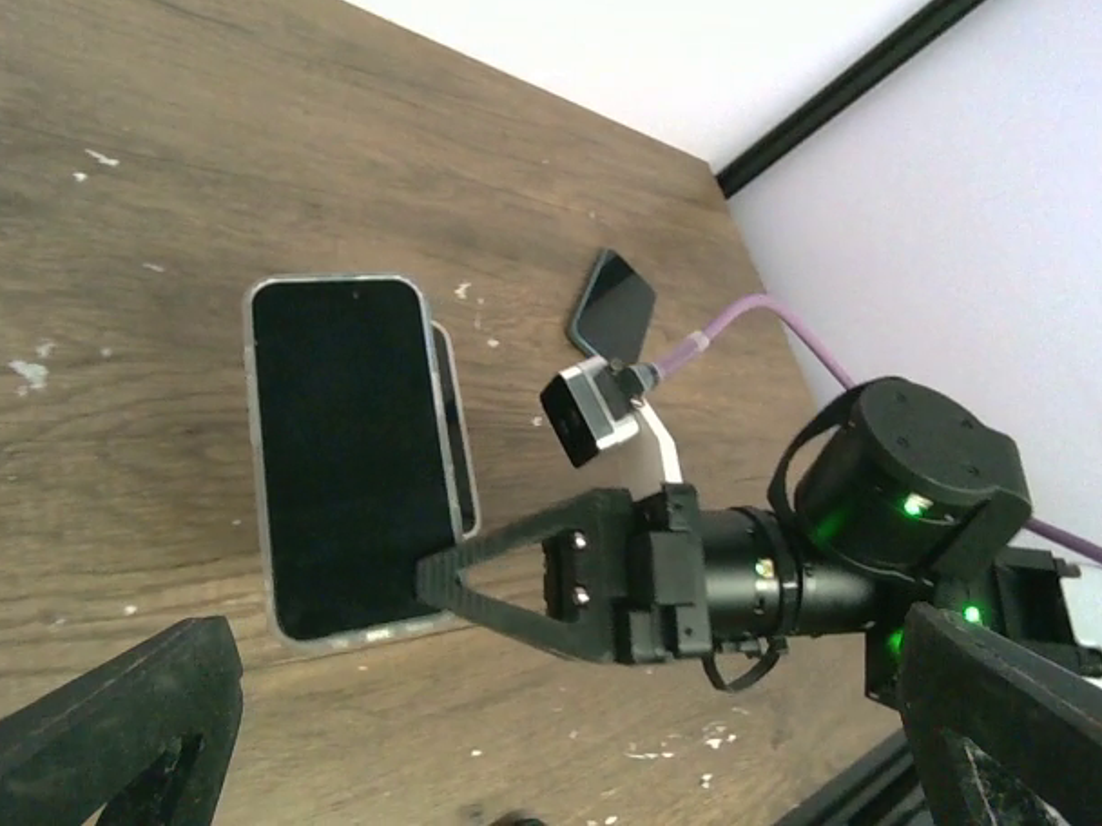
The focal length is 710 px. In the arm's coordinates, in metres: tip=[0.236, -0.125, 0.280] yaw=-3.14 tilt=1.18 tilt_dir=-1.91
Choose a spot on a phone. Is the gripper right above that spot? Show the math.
Phone: pixel (348, 432)
Spot straight below the gripper: (116, 816)
Offset right in the image ~ 0.021 m
Offset up in the image ~ 0.127 m
Image right, in the arm's axes = (cos(yaw), sin(yaw)) = (cos(-3.14), sin(-3.14)) = (-1.000, -0.002)
Image up, in the arm's axes = (-sin(yaw), cos(yaw)) = (0.002, -1.000)
Move = offset right * image right + offset up * image up = 0.021 * (-1.000, -0.002) + 0.127 * (0.002, -1.000) = (-0.021, -0.127) m
Target = tip + move = (0.236, -0.125) + (-0.021, -0.127) = (0.215, -0.252) m
Distance to move = sqrt((-0.021)**2 + (-0.127)**2) = 0.129 m
Lined up (within 0.02 m)? 0.129 >= 0.02, so no
